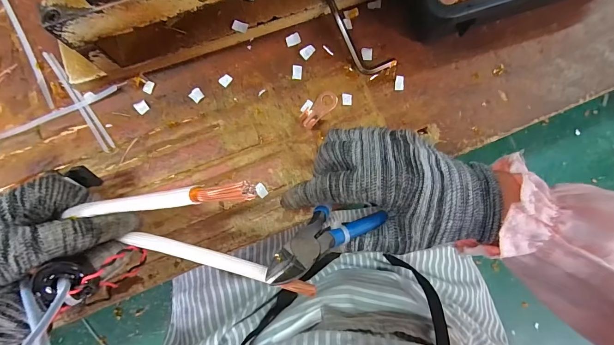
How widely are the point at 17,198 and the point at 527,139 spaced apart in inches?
48.89

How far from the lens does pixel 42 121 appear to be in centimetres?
29.1

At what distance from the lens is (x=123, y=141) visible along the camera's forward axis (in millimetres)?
291

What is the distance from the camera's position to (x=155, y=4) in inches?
9.03

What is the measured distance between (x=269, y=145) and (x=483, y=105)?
0.676 ft

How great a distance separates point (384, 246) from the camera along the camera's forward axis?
0.212 meters

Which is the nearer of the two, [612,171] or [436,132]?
[436,132]

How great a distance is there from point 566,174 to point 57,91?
1.284 meters

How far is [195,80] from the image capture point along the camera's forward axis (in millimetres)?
299

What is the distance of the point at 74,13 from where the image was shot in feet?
0.710

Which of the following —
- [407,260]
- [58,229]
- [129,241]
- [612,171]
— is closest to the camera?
[58,229]

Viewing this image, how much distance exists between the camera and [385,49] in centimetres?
31.0

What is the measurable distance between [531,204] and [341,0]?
234 millimetres

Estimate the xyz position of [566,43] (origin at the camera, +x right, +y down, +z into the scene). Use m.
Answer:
(0.258, -0.129, 0.314)

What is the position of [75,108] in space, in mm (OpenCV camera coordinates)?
(-214, -59, 293)

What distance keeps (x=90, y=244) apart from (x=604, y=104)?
1436mm

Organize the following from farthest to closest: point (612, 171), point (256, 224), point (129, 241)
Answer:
point (612, 171) → point (256, 224) → point (129, 241)

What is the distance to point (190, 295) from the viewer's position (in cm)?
37.4

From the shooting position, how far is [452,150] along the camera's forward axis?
29.5 cm

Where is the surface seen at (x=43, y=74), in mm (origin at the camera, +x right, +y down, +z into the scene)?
(-245, -91, 293)

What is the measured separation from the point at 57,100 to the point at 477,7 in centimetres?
37.2

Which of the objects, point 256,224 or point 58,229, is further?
point 256,224
